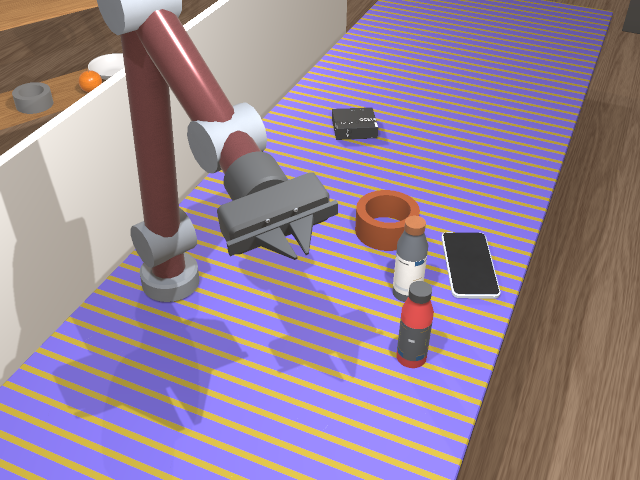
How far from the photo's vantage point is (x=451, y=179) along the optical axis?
4.590 ft

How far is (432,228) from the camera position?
1.285 meters

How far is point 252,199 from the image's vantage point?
82.2 cm

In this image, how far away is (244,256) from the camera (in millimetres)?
1222

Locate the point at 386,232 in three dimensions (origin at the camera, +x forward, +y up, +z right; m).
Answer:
(1.213, 0.012, 0.108)

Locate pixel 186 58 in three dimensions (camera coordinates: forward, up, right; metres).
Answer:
(0.861, 0.209, -0.154)

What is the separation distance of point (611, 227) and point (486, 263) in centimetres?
135.5

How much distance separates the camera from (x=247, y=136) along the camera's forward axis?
0.895 metres

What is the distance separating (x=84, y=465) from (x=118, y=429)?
0.202ft

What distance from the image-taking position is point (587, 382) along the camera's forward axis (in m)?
1.896

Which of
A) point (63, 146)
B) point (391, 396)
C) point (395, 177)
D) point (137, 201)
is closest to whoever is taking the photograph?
point (391, 396)

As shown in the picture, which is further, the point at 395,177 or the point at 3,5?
the point at 3,5

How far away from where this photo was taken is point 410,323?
0.991 metres

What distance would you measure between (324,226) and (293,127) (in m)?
0.330

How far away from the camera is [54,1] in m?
2.227

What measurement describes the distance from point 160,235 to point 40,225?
31.3 centimetres

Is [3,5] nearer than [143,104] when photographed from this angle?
No
